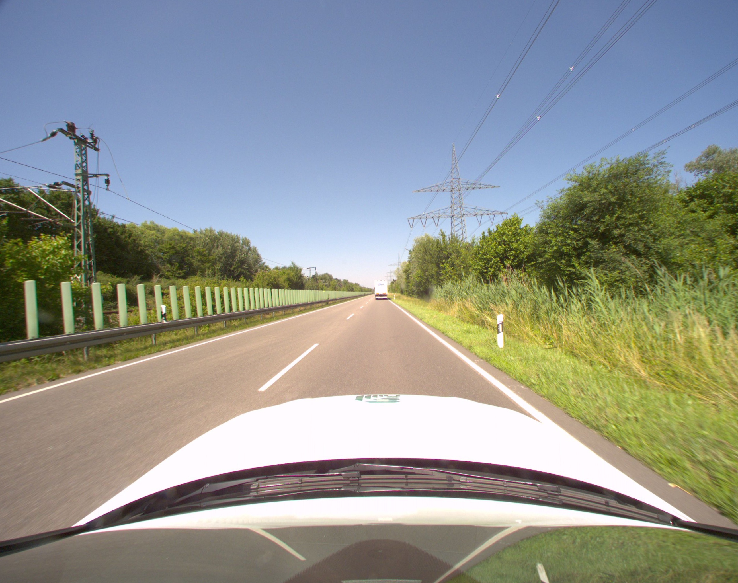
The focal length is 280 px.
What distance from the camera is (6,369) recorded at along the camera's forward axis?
5.51 m

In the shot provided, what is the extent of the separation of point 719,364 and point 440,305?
1559 centimetres

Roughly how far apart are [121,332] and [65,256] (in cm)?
396

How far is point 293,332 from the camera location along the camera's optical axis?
11189 millimetres

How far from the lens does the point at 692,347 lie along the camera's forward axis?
4.20m

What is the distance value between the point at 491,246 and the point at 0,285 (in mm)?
20588

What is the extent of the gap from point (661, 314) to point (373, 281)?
51.0 meters

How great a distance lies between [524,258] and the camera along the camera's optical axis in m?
15.9

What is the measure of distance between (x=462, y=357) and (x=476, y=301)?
588 cm

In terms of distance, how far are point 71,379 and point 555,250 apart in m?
13.9

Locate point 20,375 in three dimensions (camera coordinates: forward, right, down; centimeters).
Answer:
(538, -689, 164)

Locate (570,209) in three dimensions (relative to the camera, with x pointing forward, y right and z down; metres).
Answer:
(9.50, 6.76, -2.74)

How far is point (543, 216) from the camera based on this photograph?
1090 centimetres

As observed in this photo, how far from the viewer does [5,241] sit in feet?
25.1

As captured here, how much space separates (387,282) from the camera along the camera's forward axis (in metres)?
55.0

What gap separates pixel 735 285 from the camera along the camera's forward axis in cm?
555

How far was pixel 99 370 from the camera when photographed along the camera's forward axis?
594cm

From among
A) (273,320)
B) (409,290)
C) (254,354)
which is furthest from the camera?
(409,290)

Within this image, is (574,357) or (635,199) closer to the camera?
(574,357)

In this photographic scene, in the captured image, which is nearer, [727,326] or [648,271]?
[727,326]

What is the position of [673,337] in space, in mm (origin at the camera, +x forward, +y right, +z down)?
(4497, 4882, 770)

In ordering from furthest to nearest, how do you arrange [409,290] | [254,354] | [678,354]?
[409,290] > [254,354] > [678,354]

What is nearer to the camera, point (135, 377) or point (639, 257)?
point (135, 377)
